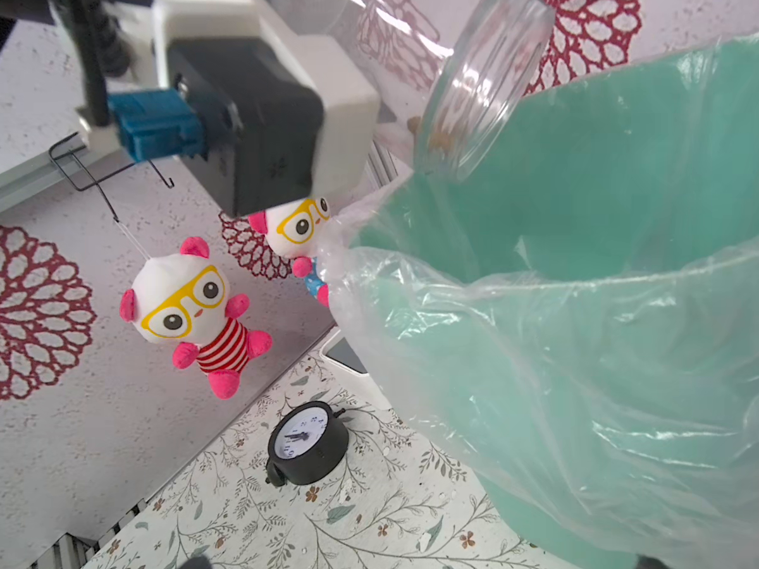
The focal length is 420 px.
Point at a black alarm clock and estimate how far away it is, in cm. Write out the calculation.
Pixel: (308, 441)
Endpoints: (267, 477), (338, 419)
Span in pixels = sqrt((338 - 267)^2 + (477 - 419)^2) = 92 px
True span: about 11.0 cm
Depth = focal length * true span / span in pixels = 420 * 11.0 / 92 = 50.2 cm
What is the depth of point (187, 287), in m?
0.546
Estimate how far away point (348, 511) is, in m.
0.440
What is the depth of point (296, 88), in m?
0.107
